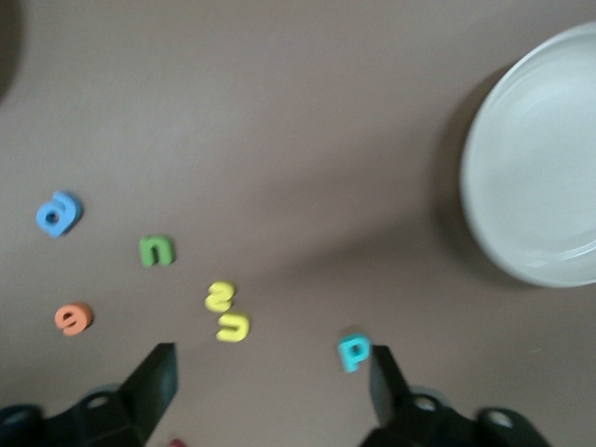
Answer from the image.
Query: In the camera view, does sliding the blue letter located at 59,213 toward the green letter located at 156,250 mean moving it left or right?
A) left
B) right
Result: B)
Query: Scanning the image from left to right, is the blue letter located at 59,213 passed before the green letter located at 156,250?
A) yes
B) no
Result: A)
